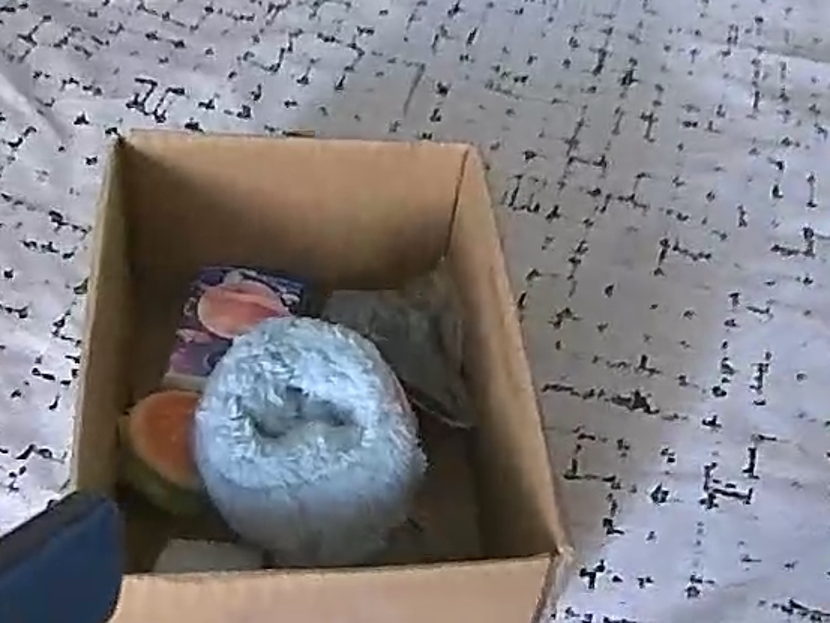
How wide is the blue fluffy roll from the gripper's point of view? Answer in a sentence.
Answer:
A grasp on the blue fluffy roll requires a jaw opening of about 3.2 inches.
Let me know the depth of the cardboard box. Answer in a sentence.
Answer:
The depth of the cardboard box is 18.8 inches.
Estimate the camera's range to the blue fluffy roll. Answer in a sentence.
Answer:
Seen from the camera, the blue fluffy roll lies at a depth of 14.4 inches.
